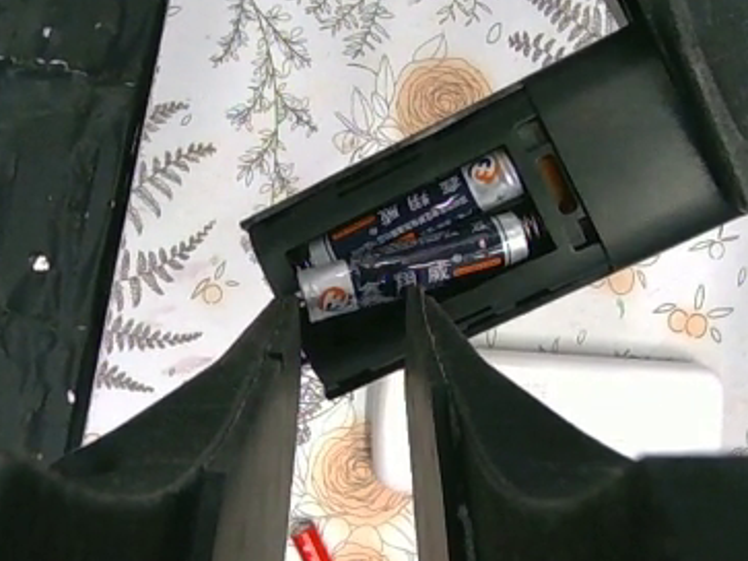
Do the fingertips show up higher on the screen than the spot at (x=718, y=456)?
Yes.

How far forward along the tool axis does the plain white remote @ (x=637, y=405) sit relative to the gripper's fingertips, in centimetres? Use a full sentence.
The remaining forward travel before the fingers are even with the plain white remote @ (x=637, y=405) is 5.8 cm.

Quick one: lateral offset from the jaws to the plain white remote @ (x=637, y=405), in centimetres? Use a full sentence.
Laterally, the plain white remote @ (x=637, y=405) lies away from the gripper tips by 10.5 cm right.

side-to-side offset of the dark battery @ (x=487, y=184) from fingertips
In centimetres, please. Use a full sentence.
The left/right gap between the gripper fingers and the dark battery @ (x=487, y=184) measures 2.4 cm right.

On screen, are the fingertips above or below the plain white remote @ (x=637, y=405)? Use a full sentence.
In the camera image, the fingertips are above the plain white remote @ (x=637, y=405).

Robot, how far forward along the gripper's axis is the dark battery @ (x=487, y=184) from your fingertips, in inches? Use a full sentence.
The forward offset of the dark battery @ (x=487, y=184) from the gripper's fingertips along the gripper's pointing direction is 0.6 in.

